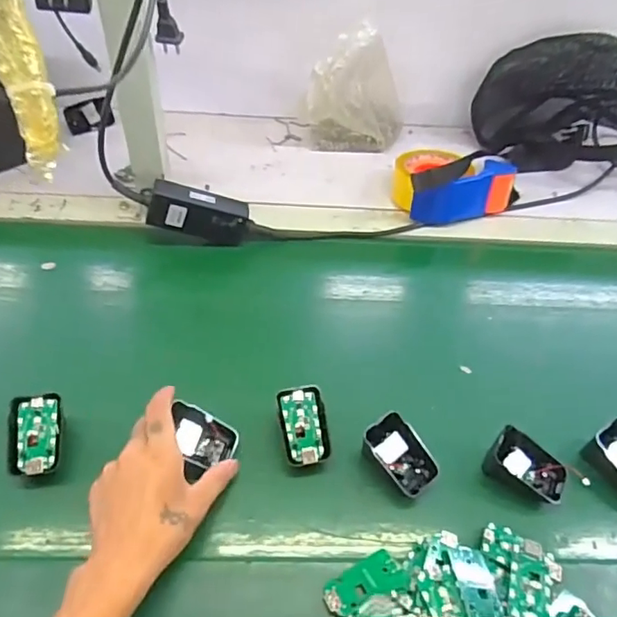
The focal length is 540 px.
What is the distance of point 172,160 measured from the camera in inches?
30.92

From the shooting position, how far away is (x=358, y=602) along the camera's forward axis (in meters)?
0.408

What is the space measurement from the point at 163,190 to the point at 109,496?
355 millimetres

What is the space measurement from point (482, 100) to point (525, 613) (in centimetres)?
71.2

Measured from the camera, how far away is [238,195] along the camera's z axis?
0.746m

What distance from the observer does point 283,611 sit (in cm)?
40.8

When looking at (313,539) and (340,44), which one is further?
(340,44)

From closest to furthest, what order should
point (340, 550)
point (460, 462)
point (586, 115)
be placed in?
point (340, 550) → point (460, 462) → point (586, 115)

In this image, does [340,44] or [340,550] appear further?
[340,44]

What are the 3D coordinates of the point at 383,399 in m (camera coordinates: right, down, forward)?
(0.089, 0.109, 0.644)

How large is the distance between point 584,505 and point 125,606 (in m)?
0.391

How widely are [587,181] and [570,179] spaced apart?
2.5 cm

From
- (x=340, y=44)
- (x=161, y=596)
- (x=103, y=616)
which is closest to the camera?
(x=103, y=616)

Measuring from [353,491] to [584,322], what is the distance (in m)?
0.365

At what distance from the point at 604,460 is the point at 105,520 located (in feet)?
1.431

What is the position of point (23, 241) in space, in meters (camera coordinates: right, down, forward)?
(-0.405, -0.095, 0.771)

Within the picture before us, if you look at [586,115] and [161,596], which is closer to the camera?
[161,596]

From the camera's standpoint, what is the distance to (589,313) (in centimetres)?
66.1

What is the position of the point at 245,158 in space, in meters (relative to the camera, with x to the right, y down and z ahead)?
(-0.095, -0.226, 0.813)

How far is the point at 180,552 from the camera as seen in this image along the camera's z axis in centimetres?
41.0

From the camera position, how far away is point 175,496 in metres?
0.412

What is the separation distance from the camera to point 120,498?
0.404 meters

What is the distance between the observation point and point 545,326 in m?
0.646
